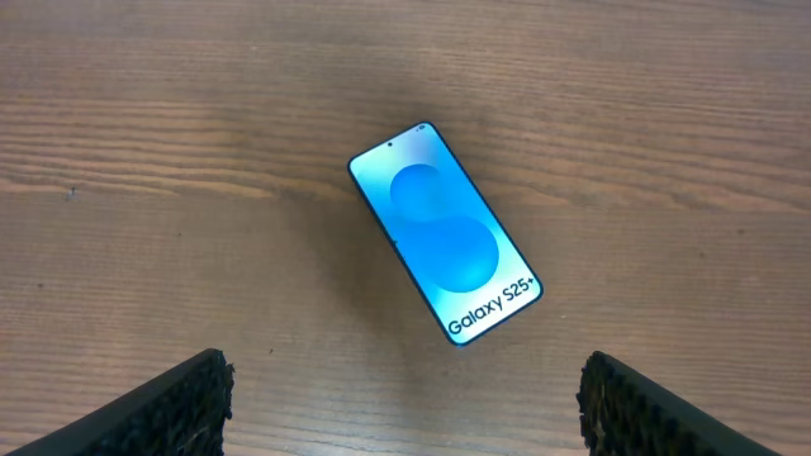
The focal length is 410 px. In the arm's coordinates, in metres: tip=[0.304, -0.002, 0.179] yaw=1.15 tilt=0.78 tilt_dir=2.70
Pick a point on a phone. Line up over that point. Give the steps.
Phone: pixel (446, 234)
Going straight down, the gripper lands at: (397, 369)
Offset right in the image ≈ 0.033 m
Offset up in the image ≈ 0.092 m
Image right, in the arm's axes = (cos(yaw), sin(yaw)) = (cos(1.15), sin(1.15)) = (0.408, 0.913)
Image up, in the arm's axes = (-sin(yaw), cos(yaw)) = (-0.913, 0.408)
Move = offset right × image right + offset up × image up = 0.033 × (0.408, 0.913) + 0.092 × (-0.913, 0.408) = (-0.071, 0.068) m
Target = tip + move = (0.304, -0.002) + (-0.071, 0.068) = (0.233, 0.066) m
Distance to move = √((-0.071)² + 0.068²) = 0.098 m
Lined up before moving (within 0.02 m)? 0.098 ≥ 0.02, so no
